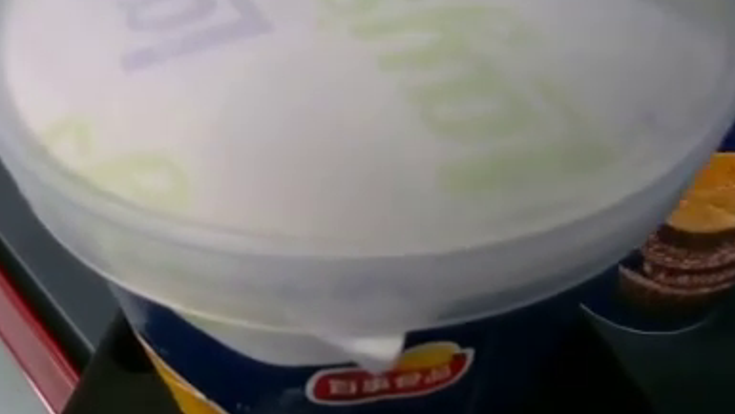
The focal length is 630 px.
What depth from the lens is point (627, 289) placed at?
0.24m

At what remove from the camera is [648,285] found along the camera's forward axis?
0.781 feet

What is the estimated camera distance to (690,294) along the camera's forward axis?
23.8 cm

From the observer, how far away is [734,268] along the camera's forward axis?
0.22 metres

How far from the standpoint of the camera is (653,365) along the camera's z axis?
0.25m

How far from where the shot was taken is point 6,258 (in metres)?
0.29
